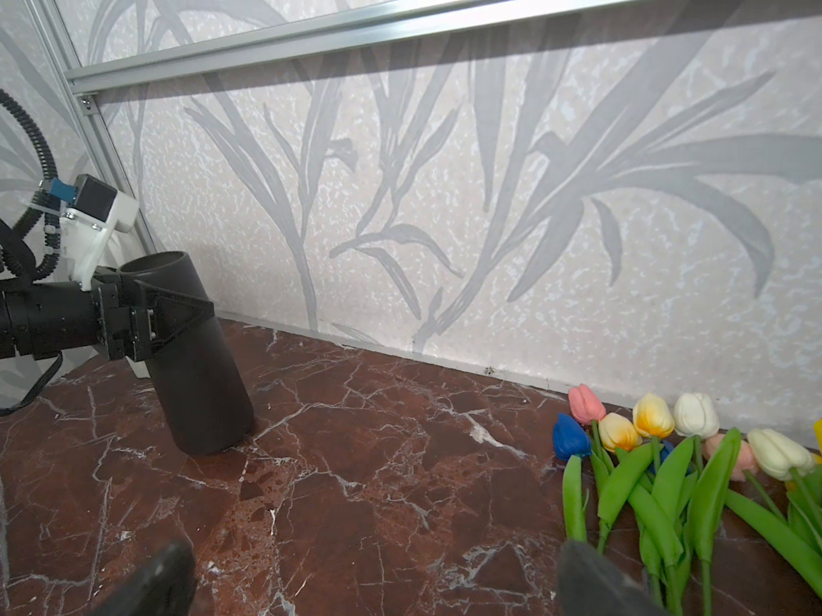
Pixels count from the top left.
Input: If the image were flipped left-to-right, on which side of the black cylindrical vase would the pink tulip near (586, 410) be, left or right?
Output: left
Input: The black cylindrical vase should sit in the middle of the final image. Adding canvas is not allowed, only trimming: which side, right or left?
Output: right
